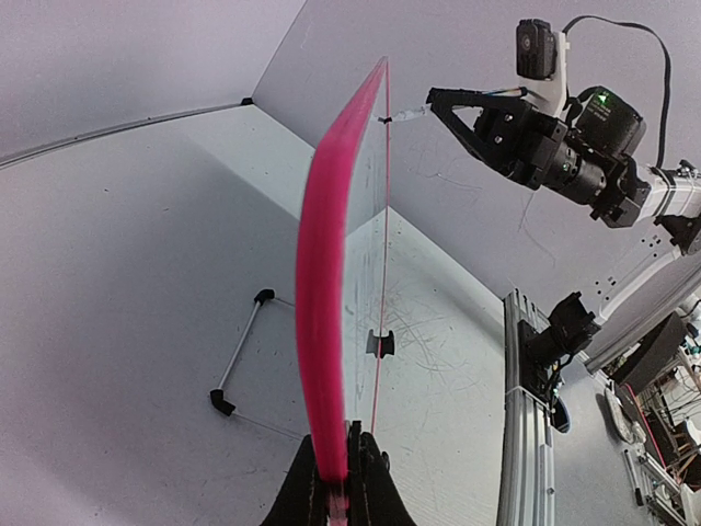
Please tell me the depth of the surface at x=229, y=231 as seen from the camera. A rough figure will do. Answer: About 451 mm from the camera.
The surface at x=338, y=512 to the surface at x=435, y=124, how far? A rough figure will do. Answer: That's roughly 723 mm.
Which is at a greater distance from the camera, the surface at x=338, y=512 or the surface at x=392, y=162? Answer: the surface at x=392, y=162
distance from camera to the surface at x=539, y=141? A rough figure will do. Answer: Maybe 264 mm.
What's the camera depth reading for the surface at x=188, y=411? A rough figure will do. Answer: Roughly 271 mm from the viewpoint.
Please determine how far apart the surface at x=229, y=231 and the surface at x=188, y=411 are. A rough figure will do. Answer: Best guess: 240 mm.
